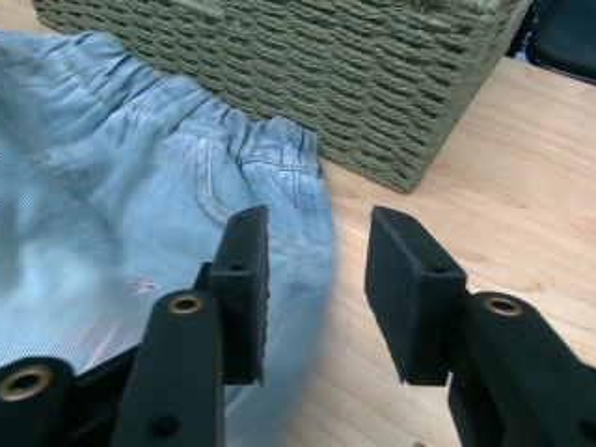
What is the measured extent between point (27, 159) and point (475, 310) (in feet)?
0.826

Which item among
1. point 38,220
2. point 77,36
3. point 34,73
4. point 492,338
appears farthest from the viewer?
point 77,36

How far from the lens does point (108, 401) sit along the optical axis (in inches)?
2.46

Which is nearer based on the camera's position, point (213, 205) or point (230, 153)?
point (213, 205)

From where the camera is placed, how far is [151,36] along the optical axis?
298mm

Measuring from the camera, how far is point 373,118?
0.243 meters

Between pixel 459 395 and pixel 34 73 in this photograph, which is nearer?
pixel 459 395

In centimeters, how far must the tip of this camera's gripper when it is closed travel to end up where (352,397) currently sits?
10.7

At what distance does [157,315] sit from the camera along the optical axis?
0.218 feet

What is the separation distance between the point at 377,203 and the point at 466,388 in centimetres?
19.5

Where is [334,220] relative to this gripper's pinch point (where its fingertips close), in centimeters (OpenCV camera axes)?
(1.9, -0.8, 13.7)

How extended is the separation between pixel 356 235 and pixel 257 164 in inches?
2.99

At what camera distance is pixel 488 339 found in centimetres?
6.3

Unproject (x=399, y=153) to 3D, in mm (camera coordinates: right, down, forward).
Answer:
(61, -42, 248)

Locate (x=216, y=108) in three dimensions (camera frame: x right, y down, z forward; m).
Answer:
(-0.058, -0.082, 0.288)

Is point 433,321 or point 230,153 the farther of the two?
point 230,153

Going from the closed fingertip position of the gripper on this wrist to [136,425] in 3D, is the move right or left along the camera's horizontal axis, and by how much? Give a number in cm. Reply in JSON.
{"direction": "left", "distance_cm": 2.2}

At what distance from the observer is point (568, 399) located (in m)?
0.052

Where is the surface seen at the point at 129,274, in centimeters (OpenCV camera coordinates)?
(-8.9, 2.7, 21.1)

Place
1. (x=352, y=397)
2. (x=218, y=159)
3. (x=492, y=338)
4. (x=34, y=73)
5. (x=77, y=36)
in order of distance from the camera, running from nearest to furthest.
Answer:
(x=492, y=338) < (x=352, y=397) < (x=218, y=159) < (x=34, y=73) < (x=77, y=36)

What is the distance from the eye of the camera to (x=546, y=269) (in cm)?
24.2

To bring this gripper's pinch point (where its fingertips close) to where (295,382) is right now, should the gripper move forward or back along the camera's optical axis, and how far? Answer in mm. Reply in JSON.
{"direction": "forward", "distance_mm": 75}

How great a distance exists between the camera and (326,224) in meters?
0.243

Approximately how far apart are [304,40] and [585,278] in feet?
0.698

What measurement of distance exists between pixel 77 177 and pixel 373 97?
183 millimetres

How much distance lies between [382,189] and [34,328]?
0.692ft

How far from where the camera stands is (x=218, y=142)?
0.263 meters
